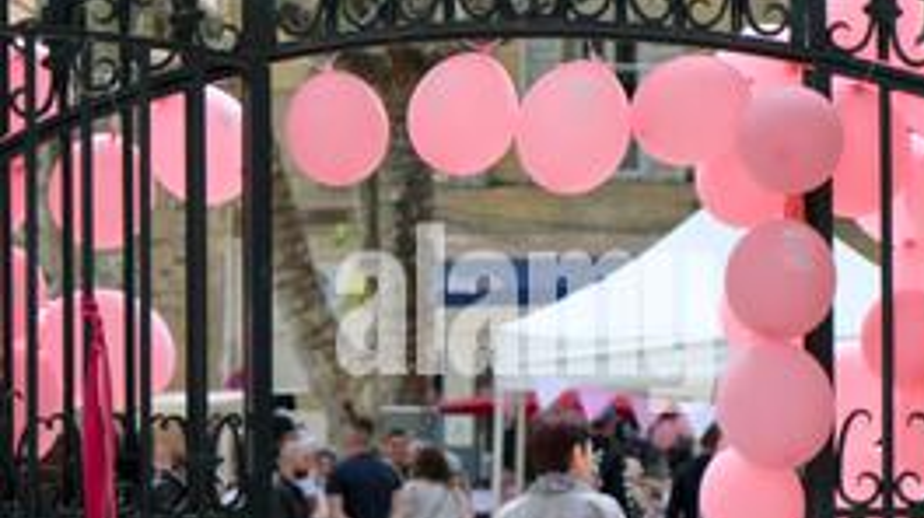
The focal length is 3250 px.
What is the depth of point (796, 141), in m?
8.859
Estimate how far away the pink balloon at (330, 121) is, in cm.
927.3
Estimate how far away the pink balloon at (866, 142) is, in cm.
922.7
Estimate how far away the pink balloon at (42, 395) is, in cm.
902.3
